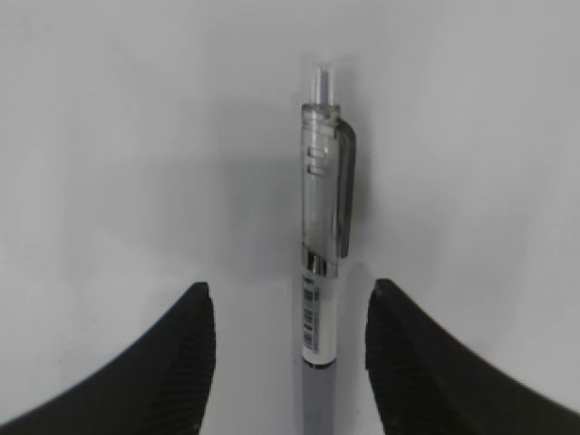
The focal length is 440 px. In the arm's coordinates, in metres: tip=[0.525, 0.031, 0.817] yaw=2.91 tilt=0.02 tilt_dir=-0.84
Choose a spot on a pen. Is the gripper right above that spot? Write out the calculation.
Pen: pixel (329, 140)
Going straight down, the gripper lands at: (287, 241)
Error right in the image ≈ 0.013 m
Error up in the image ≈ 0.036 m
Image right, in the arm's axes = (cos(yaw), sin(yaw)) = (cos(2.91), sin(2.91)) = (-0.973, 0.230)
Image up, in the arm's axes = (-sin(yaw), cos(yaw)) = (-0.230, -0.973)
Move = error right × image right + error up × image up = 0.013 × (-0.973, 0.230) + 0.036 × (-0.230, -0.973) = (-0.021, -0.032) m
New position = tip + move = (0.525, 0.031) + (-0.021, -0.032) = (0.504, -0.001) m
Distance to move = √((-0.021)² + (-0.032)²) = 0.038 m
Lined up (within 0.02 m)? 0.038 ≥ 0.02, so no
